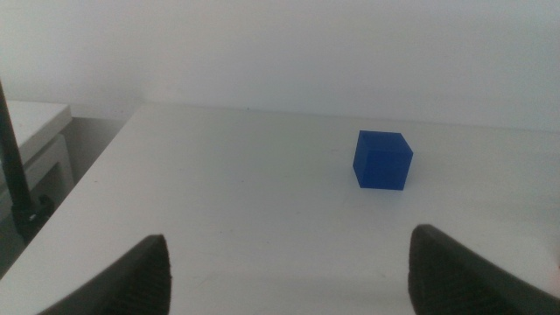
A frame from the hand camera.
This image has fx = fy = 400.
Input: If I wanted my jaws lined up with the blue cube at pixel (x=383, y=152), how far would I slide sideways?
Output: 11.1 cm right
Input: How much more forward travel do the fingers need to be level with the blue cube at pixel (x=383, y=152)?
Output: around 30.7 cm
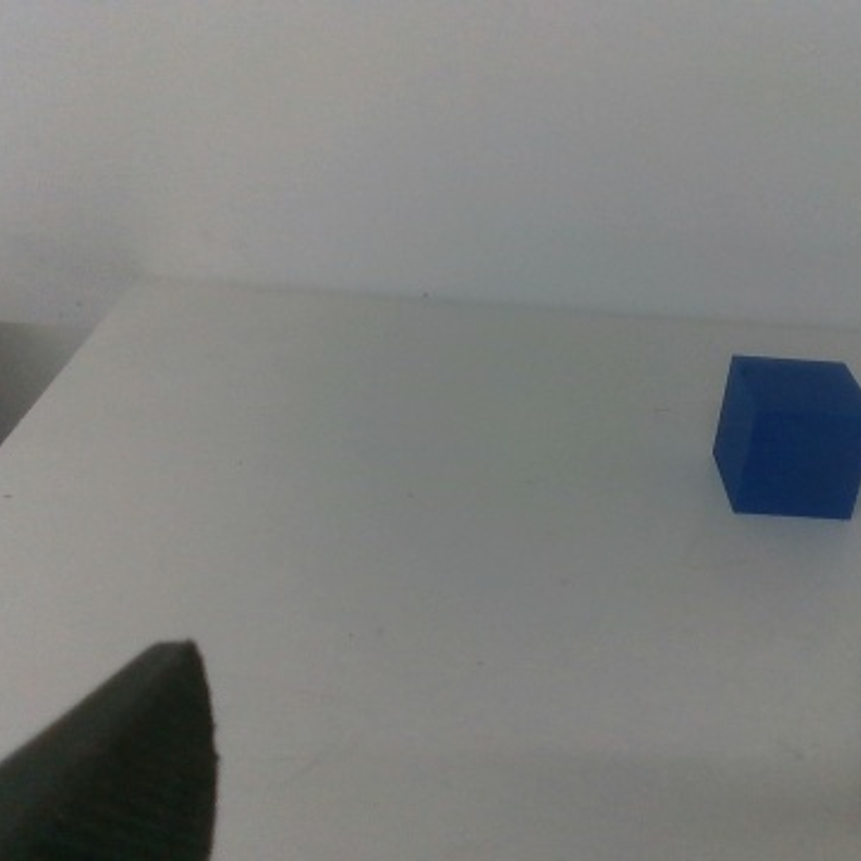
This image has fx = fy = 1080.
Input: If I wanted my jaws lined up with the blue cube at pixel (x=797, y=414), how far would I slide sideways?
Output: 11.1 cm right
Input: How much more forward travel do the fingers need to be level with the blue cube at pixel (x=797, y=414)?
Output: around 30.7 cm
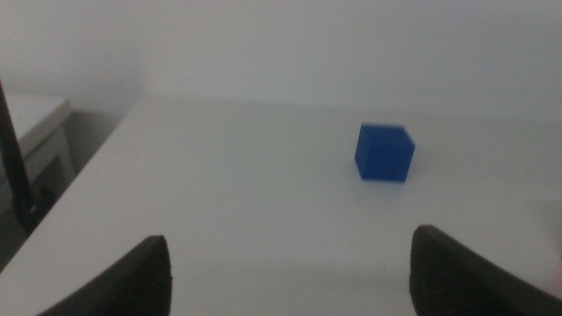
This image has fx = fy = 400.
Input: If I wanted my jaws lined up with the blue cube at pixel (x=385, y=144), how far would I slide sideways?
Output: 11.0 cm right
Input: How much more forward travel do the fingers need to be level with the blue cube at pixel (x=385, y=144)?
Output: around 30.8 cm
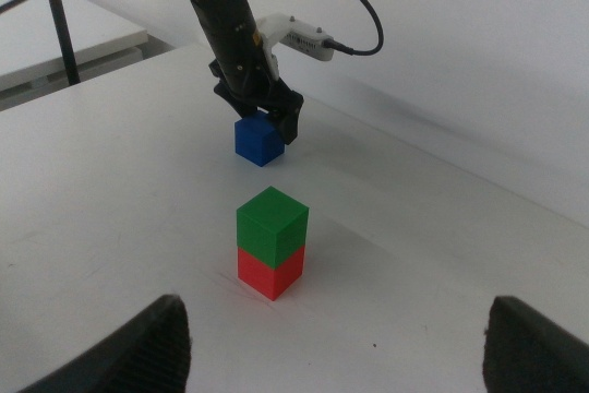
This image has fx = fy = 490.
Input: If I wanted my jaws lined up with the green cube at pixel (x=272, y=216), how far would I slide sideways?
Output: 4.6 cm left
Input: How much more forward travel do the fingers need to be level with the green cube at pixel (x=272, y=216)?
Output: around 33.5 cm
